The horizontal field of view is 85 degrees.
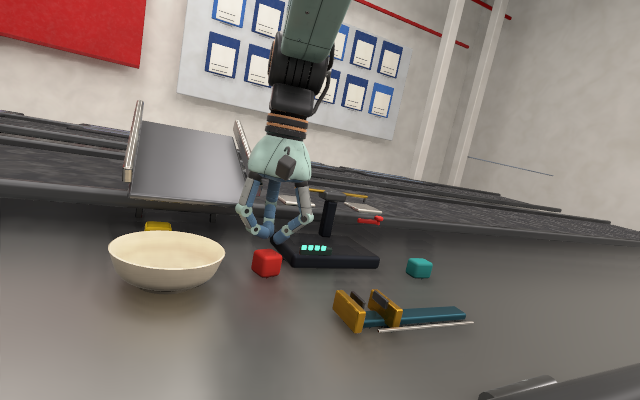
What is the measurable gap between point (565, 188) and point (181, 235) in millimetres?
6887

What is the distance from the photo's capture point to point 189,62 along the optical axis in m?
5.306

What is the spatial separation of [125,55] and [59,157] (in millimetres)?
4986

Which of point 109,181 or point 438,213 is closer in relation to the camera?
point 109,181

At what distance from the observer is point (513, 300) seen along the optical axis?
0.631 m

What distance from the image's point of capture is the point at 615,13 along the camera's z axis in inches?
214.64

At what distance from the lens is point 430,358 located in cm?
39.1

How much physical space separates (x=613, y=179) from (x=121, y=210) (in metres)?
6.666

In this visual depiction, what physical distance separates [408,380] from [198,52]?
19.300 feet

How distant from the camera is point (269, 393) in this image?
29.1cm

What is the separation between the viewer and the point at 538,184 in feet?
20.516

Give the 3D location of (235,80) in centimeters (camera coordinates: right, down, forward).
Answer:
(-137.6, -194.5, 564.7)

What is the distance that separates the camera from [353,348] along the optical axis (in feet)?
1.248

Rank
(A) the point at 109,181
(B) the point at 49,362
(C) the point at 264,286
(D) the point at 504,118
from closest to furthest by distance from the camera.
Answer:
(B) the point at 49,362 < (C) the point at 264,286 < (A) the point at 109,181 < (D) the point at 504,118

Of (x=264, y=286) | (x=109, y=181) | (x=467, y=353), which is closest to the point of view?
(x=467, y=353)

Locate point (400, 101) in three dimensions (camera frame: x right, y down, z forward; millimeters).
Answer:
(1644, -2012, 7086)

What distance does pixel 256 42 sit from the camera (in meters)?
5.648

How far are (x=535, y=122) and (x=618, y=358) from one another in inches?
280.21

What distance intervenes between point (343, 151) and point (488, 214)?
572.4cm

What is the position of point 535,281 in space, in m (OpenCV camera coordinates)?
(0.486, 0.184, 0.782)

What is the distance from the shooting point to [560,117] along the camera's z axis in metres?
6.031

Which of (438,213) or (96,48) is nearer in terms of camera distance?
(438,213)
